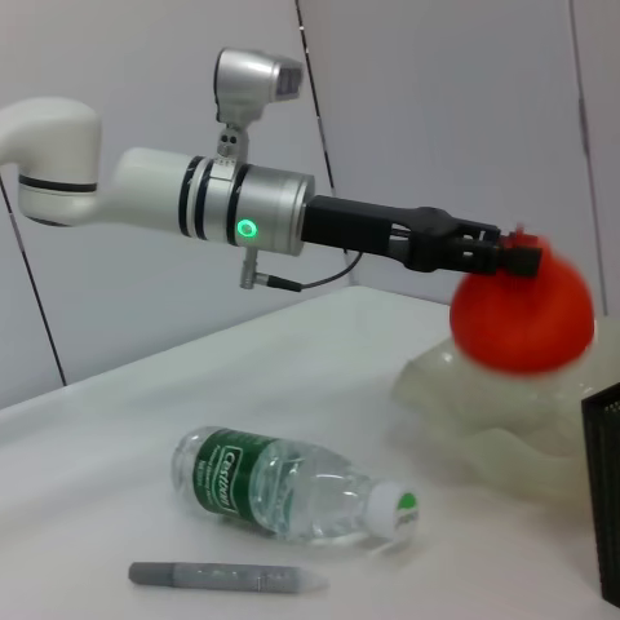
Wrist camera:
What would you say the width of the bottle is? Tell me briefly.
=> Probably around 2.5 in.
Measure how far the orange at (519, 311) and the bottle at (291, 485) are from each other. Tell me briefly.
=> Looks like 6.8 in.
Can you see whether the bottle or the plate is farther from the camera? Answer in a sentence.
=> My answer is the plate.
